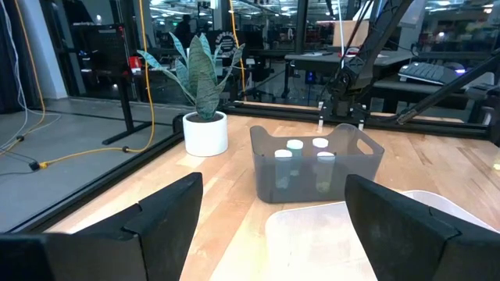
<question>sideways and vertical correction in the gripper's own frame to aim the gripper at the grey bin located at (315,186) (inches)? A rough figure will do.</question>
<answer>3 in to the right, 5 in down.</answer>
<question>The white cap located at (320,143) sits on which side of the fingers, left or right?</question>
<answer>Right.</answer>
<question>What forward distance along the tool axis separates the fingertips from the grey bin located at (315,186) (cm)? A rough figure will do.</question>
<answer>Approx. 24 cm.</answer>
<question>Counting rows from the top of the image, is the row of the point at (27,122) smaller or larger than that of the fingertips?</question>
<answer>Smaller.</answer>
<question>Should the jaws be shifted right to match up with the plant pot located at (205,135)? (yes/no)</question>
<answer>No.</answer>
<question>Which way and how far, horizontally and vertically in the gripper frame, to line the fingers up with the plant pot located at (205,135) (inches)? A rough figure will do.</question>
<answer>4 in to the left, 4 in down.</answer>
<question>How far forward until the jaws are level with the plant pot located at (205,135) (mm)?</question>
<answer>Approx. 414 mm.</answer>
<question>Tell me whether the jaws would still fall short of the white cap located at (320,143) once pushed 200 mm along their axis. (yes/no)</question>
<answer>Yes.</answer>
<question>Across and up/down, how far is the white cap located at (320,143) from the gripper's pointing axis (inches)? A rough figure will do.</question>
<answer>4 in to the right, 4 in down.</answer>
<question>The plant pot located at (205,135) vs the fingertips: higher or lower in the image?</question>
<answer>Higher.</answer>
